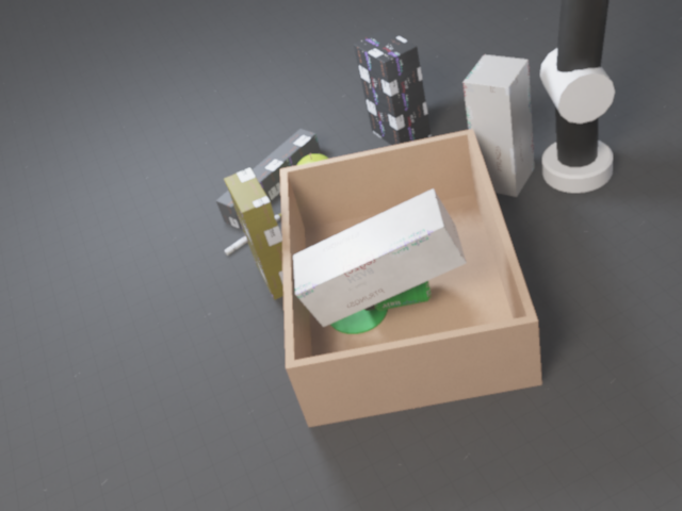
Question: Ranking the box at <377, 259> and point <74, 261> by distance from the camera, which comes out farther?
Answer: Point <74, 261>

Question: Ranking point <146, 376> and point <581, 398> by distance from the camera, which comes out farther?
Answer: Point <146, 376>

Question: Along the viewing direction, how far away is point <412, 316>, in meters?
Answer: About 1.163m

Question: How far is point <496, 305> from where the picture was taken, in meters?
Answer: About 1.148m

Question: How far apart, point to point, are point <146, 376> and the box at <377, 259>, in meters?
Answer: About 0.397m

Question: Report the depth value at point <361, 232>. Answer in meters.
Answer: About 1.075m

Question: Point <604, 376> — depth, in meters?
Answer: About 1.031m

